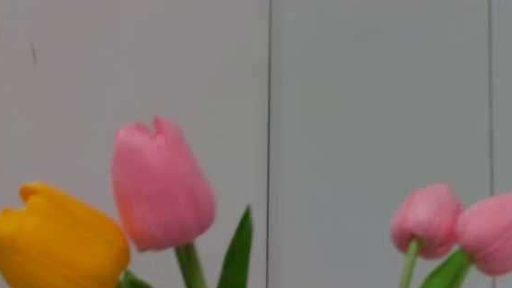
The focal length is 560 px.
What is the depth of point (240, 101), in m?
0.816
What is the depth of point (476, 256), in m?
0.255
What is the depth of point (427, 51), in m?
0.627
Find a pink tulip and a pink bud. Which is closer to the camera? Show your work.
Pink tulip: pixel (502, 231), depth: about 25.0 cm
Pink bud: pixel (427, 215), depth: about 27.6 cm
Compare the depths: 25.0 < 27.6
Closer: pink tulip
